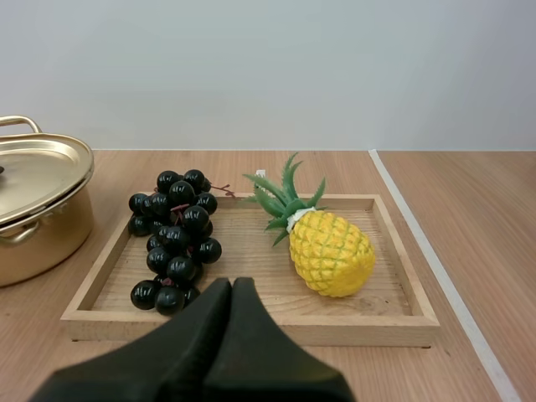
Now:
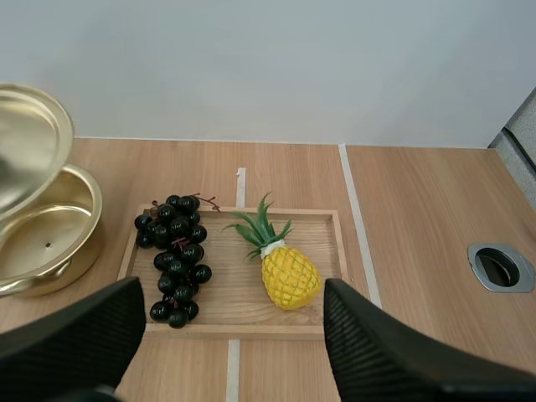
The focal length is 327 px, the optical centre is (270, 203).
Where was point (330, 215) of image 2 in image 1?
[371, 200]
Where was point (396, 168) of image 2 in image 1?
[440, 168]
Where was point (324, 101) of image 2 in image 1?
[350, 94]
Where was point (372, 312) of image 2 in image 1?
on the gripper
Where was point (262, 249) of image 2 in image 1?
[289, 218]
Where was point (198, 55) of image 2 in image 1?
[216, 42]
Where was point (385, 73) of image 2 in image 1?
[415, 56]
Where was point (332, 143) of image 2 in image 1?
[360, 149]
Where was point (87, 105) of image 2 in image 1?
[98, 108]
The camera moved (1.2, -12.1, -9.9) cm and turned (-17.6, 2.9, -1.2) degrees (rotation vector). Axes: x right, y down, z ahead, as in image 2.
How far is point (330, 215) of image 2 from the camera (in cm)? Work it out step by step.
Match in image 1: (371, 200)
Lens distortion: small
Corrected for the turn = (371, 200) rotated by (17.6, -2.9, 1.2) degrees = (359, 99)
Disparity in y = 99 − 215 = -116 px
Pixels from centre = 99 − 203 = -104 px
Depth = (focal length × move down − pixels from centre × move ahead) ÷ disparity = (327 × (-12.1) − (-104) × (-9.9)) ÷ (-116) = (-3956.7 − 1029.6) ÷ (-116) = -4986.3 ÷ (-116) = 43.0 cm
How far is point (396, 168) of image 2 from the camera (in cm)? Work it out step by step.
Match in image 1: (440, 168)
Lens distortion: small
Corrected for the turn = (440, 168) rotated by (17.6, -2.9, 1.2) degrees = (434, 66)
Disparity in y = 66 − 168 = -102 px
Pixels from centre = 66 − 203 = -137 px
Depth = (focal length × move down − pixels from centre × move ahead) ÷ disparity = (327 × (-12.1) − (-137) × (-9.9)) ÷ (-102) = (-3956.7 − 1356.3) ÷ (-102) = -5313 ÷ (-102) = 52.1 cm
